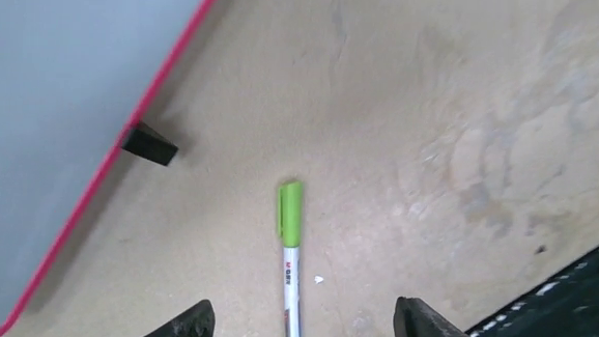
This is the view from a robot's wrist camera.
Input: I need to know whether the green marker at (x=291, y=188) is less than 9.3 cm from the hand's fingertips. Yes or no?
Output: No.
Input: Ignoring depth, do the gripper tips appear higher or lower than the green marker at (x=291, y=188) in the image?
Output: Lower.
